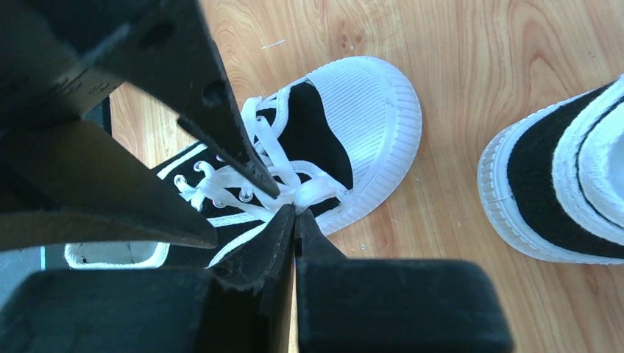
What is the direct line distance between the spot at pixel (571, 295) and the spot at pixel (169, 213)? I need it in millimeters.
200
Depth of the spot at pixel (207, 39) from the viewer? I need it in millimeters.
68
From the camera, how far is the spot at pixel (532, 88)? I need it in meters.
0.177
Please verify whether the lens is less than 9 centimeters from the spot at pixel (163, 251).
No
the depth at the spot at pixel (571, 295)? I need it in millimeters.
161
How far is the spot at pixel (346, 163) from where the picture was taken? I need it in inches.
7.0
